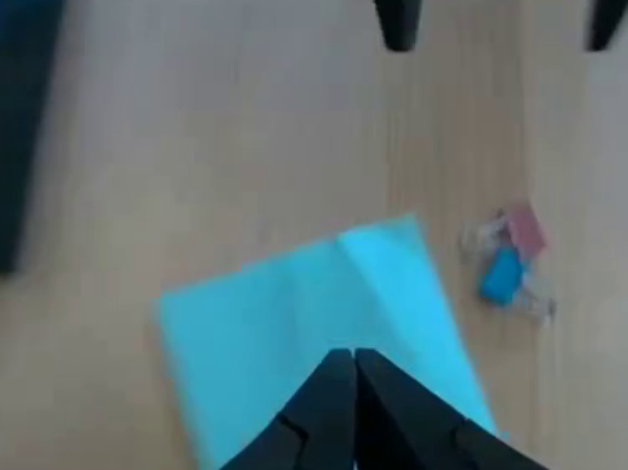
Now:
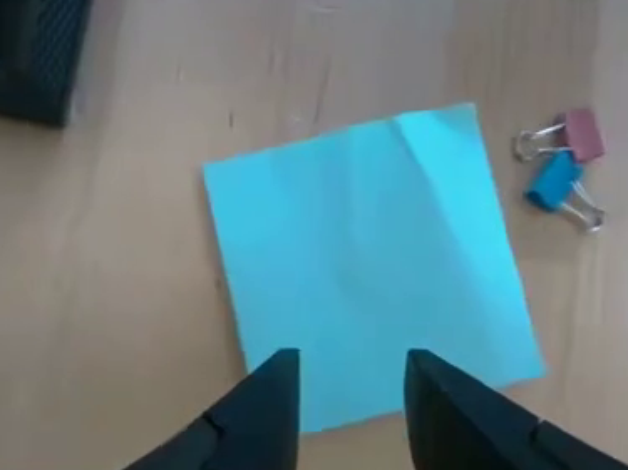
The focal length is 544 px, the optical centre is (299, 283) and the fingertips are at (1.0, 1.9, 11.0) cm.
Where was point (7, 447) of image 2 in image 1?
out of view
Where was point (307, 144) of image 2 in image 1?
[254, 269]
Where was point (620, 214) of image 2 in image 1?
[571, 302]
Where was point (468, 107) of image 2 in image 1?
[408, 218]
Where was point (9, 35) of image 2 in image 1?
out of view
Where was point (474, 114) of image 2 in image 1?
[415, 223]
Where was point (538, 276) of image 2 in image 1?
[496, 372]
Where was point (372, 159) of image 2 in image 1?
[318, 276]
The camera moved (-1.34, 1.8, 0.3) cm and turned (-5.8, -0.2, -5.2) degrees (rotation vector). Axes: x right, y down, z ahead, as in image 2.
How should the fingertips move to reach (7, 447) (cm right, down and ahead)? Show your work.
Match in image 1: out of view, so can't triangulate
Depth ≈ 14.0 cm
Right of the camera = (x - centre x) * depth / focal length = (7 - 299) * 14.0 / 544 = -7.5 cm
Down from the camera = (y - centre y) * depth / focal length = (447 - 283) * 14.0 / 544 = 4.2 cm
From the fingertips = (right, down, depth) - fingertips = (-7.5, 4.2, 14.0) - (1.0, 1.9, 11.0) = (-8.5, 2.3, 3.0) cm
Would the fingertips close on that exact spot? no
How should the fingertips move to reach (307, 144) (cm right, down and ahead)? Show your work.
Match in image 1: (254, 269)
Lens distortion: small
Without the rotation = (254, 269) rotated by (5.8, 0.2, 5.2) degrees = (260, 210)
Parallax in y = 210 - 144 = 66 px
Pixels from centre = 210 - 283 = -73 px
Depth = (focal length * move down - pixels from centre * move ahead) / parallax = (544 * 1.8 - (-73) * 0.3) / 66 = (979.2 - (-21.9)) / 66 = 1001.1 / 66 = 15.2 cm
Right of the camera = (x - centre x) * depth / focal length = (307 - 299) * 15.2 / 544 = 0.2 cm
Down from the camera = (y - centre y) * depth / focal length = (144 - 283) * 15.2 / 544 = -3.9 cm
From the fingertips = (right, down, depth) - fingertips = (0.2, -3.9, 15.2) - (1.0, 1.9, 11.0) = (-0.8, -5.8, 4.2) cm
Would the fingertips close on that exact spot? no
